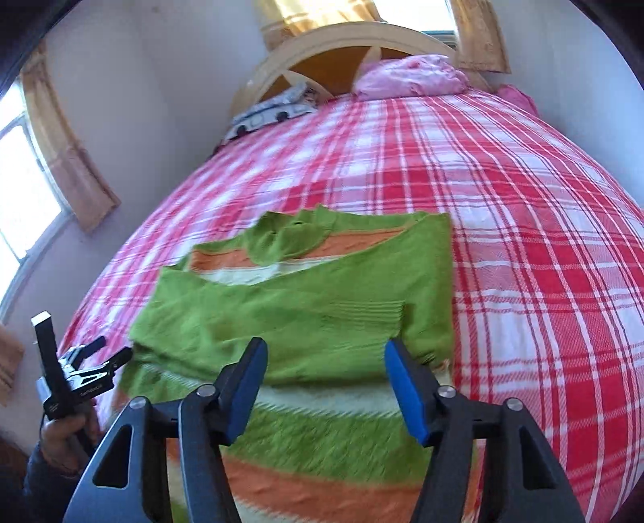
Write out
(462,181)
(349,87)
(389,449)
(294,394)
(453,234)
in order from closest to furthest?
(389,449) → (294,394) → (453,234) → (462,181) → (349,87)

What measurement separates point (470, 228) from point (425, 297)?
0.122 meters

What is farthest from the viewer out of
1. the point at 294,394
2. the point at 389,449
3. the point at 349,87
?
the point at 349,87

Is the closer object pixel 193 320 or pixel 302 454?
pixel 302 454

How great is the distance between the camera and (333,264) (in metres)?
0.253

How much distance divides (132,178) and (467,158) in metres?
1.909

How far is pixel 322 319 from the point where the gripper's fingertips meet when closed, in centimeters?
7.6

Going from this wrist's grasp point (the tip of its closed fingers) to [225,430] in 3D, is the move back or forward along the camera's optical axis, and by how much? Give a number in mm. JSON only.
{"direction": "back", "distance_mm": 69}

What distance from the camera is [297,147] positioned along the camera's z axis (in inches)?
24.44

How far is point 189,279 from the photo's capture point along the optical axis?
1.052ft

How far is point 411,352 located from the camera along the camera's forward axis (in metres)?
0.154

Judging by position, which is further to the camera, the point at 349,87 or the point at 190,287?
the point at 349,87

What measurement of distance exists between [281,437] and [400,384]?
0.115 metres

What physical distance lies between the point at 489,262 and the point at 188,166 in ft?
7.306

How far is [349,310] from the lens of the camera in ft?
0.666

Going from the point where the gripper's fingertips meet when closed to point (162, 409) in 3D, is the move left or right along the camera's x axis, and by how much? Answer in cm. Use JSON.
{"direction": "left", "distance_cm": 5.8}

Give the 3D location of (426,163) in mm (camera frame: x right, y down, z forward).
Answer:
(168, -189, 355)

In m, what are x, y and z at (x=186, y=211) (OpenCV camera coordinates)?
(-0.379, -0.180, 0.587)

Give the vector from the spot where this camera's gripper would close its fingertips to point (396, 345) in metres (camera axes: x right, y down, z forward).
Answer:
(0.030, -0.007, -0.028)

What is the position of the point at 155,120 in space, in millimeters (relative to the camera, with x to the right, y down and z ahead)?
(-1367, -1266, 1340)

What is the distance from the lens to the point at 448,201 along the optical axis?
27.8 cm

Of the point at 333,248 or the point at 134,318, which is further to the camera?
the point at 134,318

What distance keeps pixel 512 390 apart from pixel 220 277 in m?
0.343

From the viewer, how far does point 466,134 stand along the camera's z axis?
409 mm

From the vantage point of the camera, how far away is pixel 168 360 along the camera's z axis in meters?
0.233

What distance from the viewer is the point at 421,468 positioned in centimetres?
11.0

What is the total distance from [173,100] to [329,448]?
237.1 centimetres
